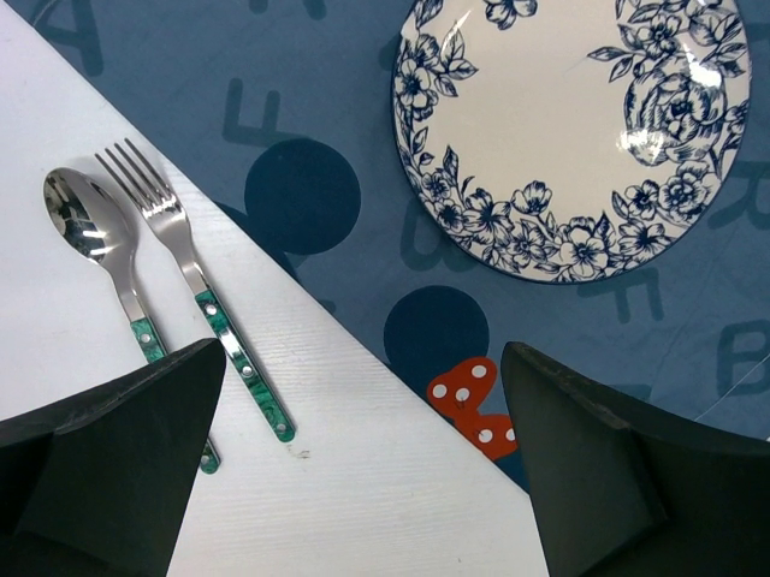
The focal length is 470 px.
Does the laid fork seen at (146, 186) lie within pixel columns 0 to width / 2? Yes
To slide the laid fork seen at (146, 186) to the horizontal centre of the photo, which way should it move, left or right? Right
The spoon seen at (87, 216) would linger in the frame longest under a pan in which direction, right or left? Left
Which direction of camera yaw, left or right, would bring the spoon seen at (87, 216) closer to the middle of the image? Left
